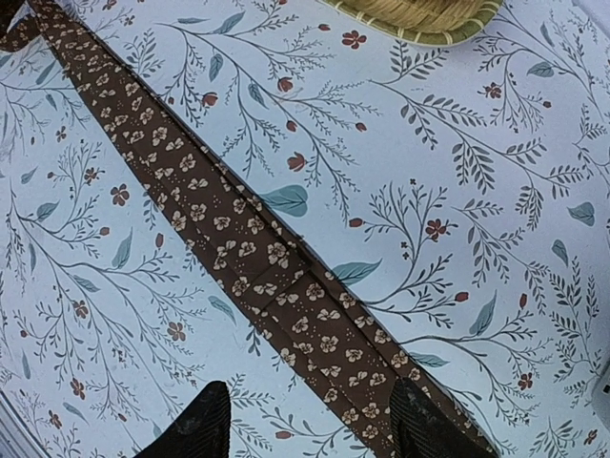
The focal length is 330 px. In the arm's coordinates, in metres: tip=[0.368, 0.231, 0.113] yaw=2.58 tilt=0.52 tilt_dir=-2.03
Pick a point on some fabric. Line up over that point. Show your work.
Fabric: pixel (316, 324)
Going straight down, the gripper lands at: (319, 325)
Offset right in the image: about -0.001 m
Offset up in the image: about 0.000 m
Image right, in the arm's axes = (cos(yaw), sin(yaw)) = (cos(2.58), sin(2.58)) = (-0.846, 0.533)
Image up, in the arm's axes = (-sin(yaw), cos(yaw)) = (-0.533, -0.846)
Move = offset right * image right + offset up * image up = -0.001 * (-0.846, 0.533) + 0.000 * (-0.533, -0.846) = (0.001, -0.001) m
New position = tip + move = (0.368, 0.231) + (0.001, -0.001) = (0.369, 0.230) m
Length of the move = sqrt(0.001^2 + (-0.001)^2) = 0.001 m
Lined up before moving (within 0.02 m)? 0.001 < 0.02, so yes
